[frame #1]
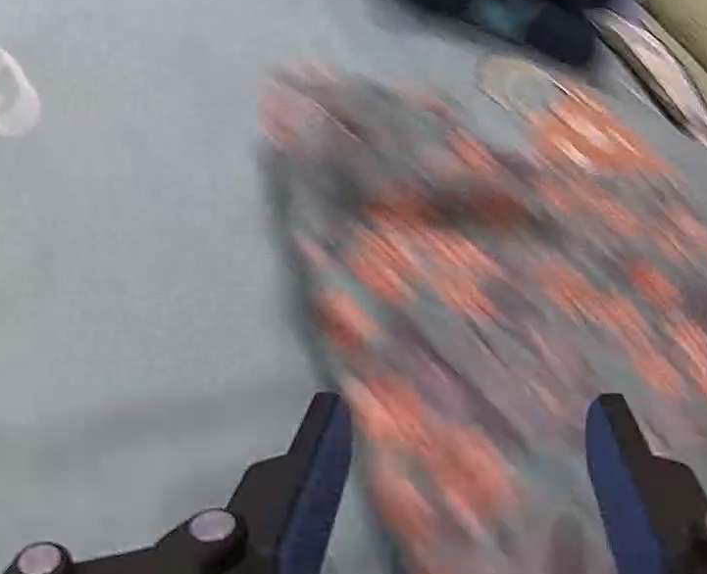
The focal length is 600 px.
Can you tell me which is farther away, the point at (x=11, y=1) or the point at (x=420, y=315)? the point at (x=11, y=1)
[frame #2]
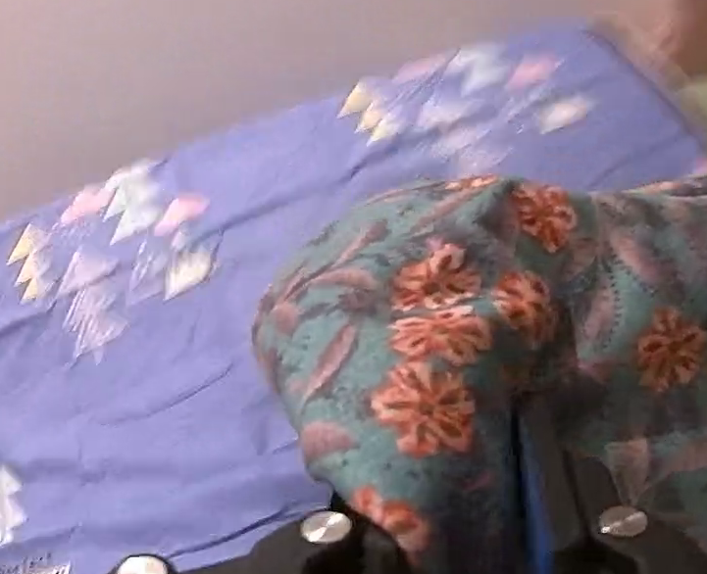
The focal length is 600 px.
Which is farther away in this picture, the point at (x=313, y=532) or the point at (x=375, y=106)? the point at (x=375, y=106)
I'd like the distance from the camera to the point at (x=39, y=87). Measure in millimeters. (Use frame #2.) around 908 mm
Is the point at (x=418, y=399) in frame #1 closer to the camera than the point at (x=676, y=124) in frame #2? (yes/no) yes
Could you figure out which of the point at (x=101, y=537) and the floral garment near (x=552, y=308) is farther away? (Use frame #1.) the floral garment near (x=552, y=308)
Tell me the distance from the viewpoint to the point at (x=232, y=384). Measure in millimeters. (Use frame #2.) around 691 mm
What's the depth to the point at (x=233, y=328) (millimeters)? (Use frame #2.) around 742 mm
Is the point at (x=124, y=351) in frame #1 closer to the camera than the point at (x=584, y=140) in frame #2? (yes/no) yes
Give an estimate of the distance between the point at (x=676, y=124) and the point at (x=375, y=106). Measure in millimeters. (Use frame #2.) around 479 mm
